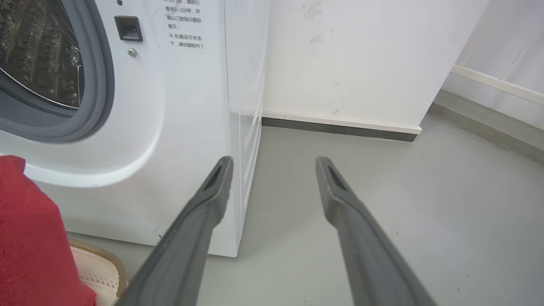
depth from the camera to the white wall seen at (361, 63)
about 75.3 centimeters
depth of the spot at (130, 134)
about 29.2 centimeters
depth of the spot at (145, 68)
about 22.7 centimeters
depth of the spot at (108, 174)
about 34.1 centimeters
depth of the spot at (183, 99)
about 22.7 centimeters
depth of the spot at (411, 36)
about 68.3 centimeters
